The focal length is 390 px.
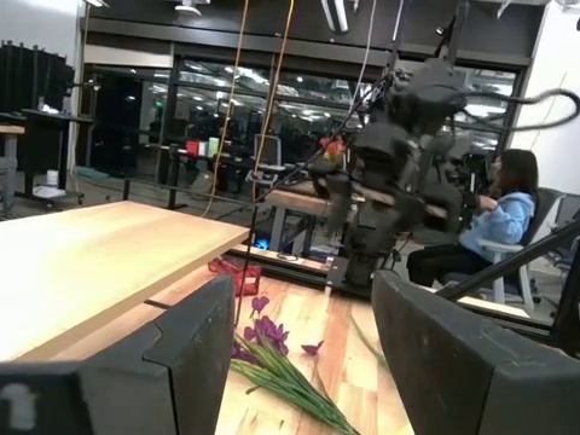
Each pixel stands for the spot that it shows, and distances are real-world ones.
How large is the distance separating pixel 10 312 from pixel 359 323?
1.741 feet

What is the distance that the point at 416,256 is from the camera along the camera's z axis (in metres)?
2.570

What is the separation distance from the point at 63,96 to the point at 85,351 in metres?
4.480

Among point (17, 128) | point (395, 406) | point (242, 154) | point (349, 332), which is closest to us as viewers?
point (395, 406)

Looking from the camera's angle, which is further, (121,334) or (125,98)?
(125,98)

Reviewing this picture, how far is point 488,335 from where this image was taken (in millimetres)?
69

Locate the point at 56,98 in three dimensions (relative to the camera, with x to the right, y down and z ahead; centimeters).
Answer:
(-248.3, -126.5, 402.1)

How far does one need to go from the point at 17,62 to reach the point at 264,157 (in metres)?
2.699

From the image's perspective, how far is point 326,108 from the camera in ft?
14.926

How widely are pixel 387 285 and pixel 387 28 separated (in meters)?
4.792

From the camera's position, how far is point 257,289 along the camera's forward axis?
71.5 cm

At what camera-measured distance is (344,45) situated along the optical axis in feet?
14.438

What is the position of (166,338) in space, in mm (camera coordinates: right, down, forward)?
(-21, 21, 66)

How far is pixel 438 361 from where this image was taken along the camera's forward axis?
0.074m

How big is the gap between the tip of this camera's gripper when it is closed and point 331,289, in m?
0.671

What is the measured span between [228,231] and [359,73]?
4353 mm

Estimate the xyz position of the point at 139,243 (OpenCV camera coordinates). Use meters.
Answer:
(-0.151, 0.026, 0.386)

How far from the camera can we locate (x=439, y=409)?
7.4 centimetres

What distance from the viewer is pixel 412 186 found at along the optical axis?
47.0 centimetres

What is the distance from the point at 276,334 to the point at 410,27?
4453mm

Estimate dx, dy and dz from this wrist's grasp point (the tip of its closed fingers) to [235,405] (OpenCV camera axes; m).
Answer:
(-0.061, 0.172, 0.285)

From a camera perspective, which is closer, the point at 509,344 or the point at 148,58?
the point at 509,344

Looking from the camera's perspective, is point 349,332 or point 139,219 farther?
point 349,332

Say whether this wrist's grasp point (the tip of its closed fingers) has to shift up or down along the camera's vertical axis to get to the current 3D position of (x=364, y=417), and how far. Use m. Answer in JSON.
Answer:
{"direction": "down", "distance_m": 0.193}

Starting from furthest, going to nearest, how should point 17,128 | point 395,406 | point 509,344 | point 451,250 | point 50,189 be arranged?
point 50,189 > point 17,128 > point 451,250 > point 395,406 > point 509,344

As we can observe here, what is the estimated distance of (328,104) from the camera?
454.4cm

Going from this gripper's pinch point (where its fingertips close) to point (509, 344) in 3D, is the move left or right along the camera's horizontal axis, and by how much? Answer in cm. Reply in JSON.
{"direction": "right", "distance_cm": 3.1}
